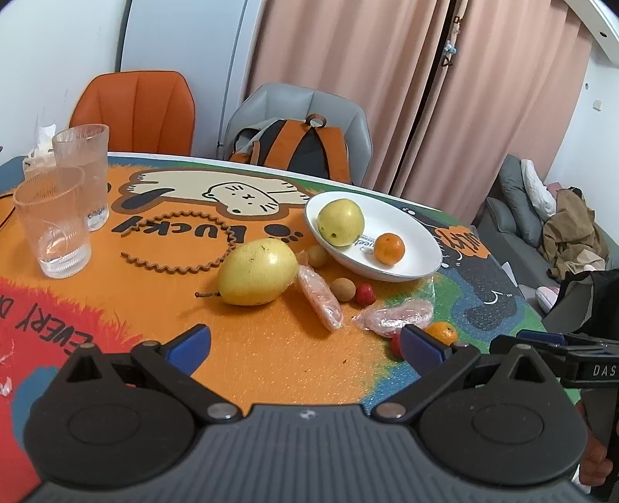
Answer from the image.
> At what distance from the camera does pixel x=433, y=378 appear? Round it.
7 cm
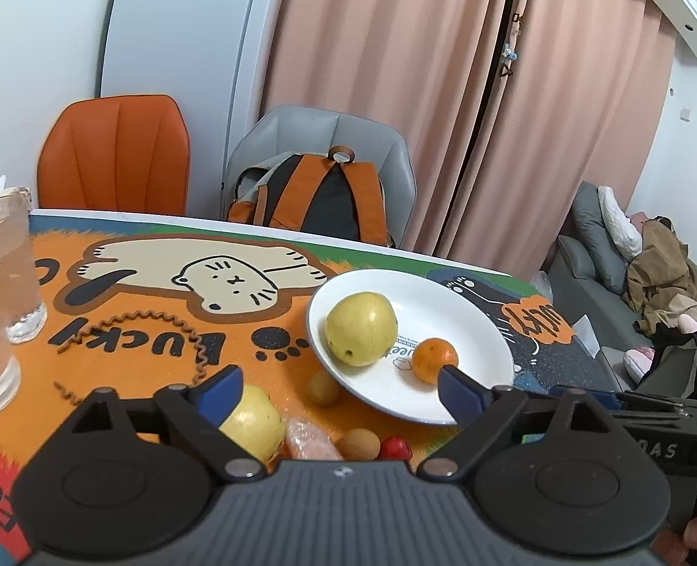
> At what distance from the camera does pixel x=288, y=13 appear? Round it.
106 cm
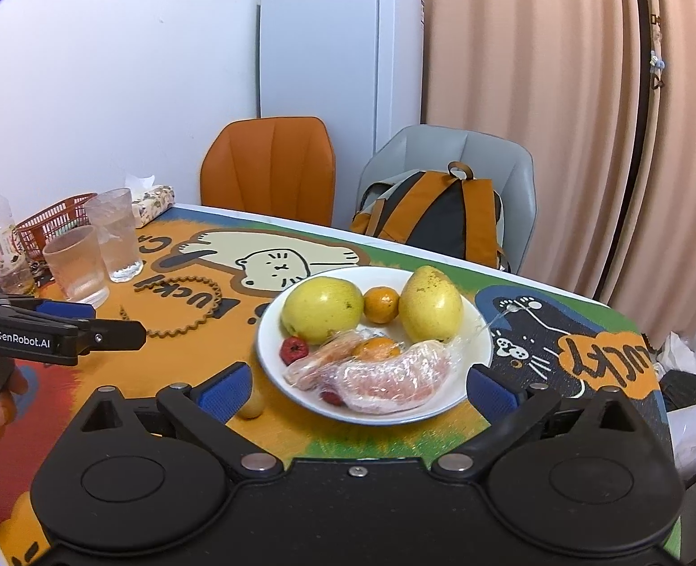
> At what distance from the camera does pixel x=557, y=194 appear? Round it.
121 cm
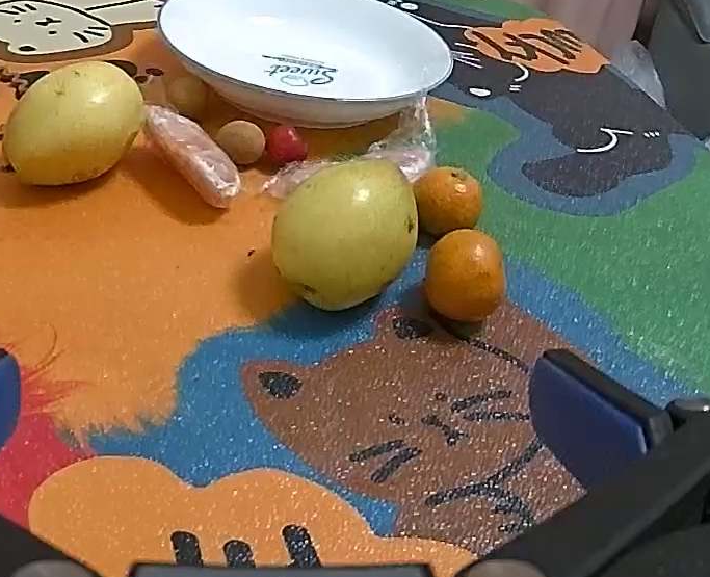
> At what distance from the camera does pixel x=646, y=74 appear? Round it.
209 cm
